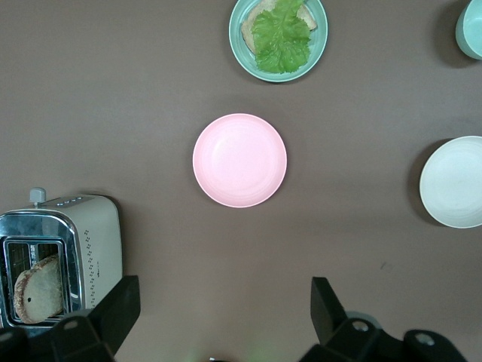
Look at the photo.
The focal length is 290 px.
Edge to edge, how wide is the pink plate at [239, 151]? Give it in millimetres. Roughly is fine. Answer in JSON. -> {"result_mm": 201}
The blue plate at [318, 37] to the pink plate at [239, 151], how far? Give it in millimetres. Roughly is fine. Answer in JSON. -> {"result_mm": 284}
